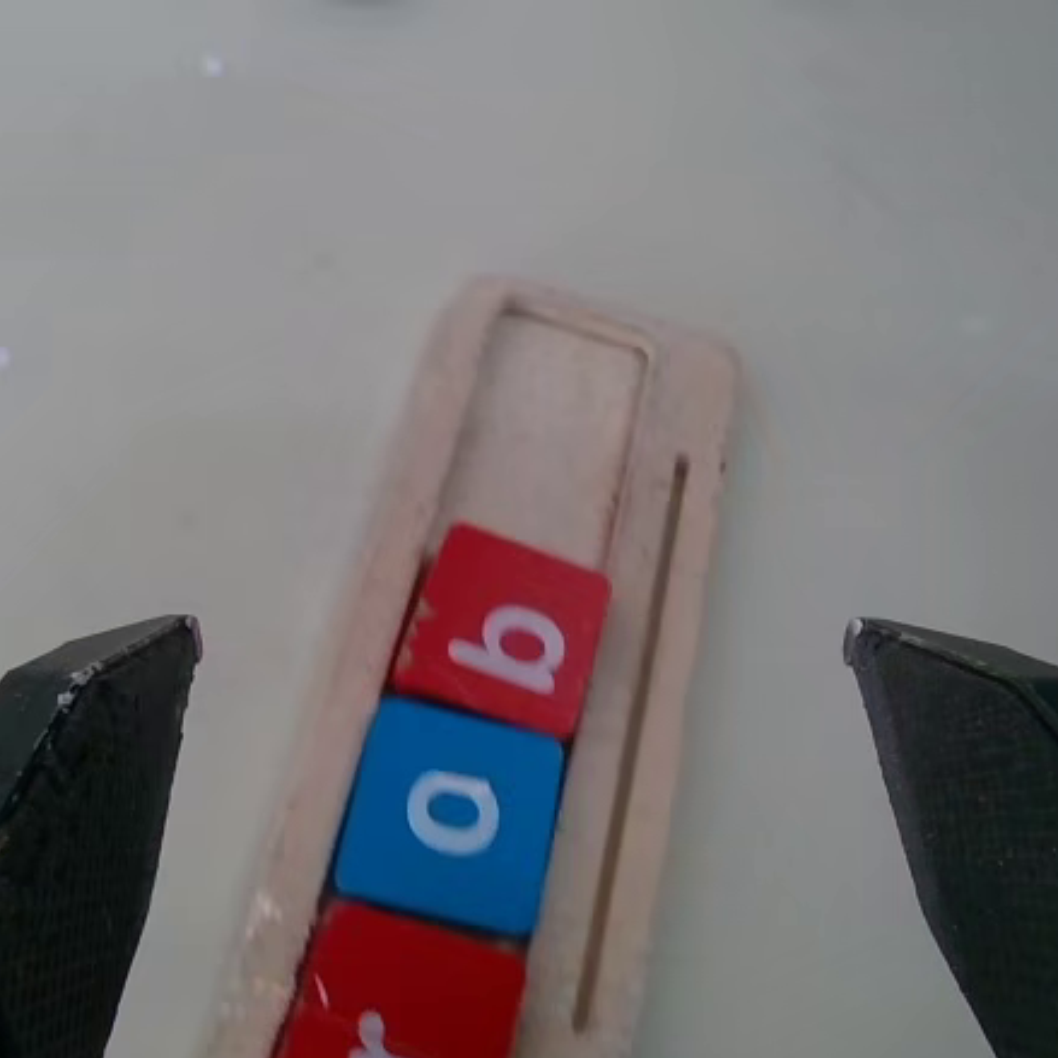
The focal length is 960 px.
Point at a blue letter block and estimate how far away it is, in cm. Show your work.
Pixel: (451, 813)
Endpoints: (352, 792), (551, 842)
Apparent size = √((551 - 352)² + (842 - 792)²) = 205 px
True size ≈ 3.1 cm
Distance = focal length × true size / apparent size = 960 × 3.1 / 205 = 14.5 cm
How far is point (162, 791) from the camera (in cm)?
9.4
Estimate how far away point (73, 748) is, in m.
0.072
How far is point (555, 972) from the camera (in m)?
0.141
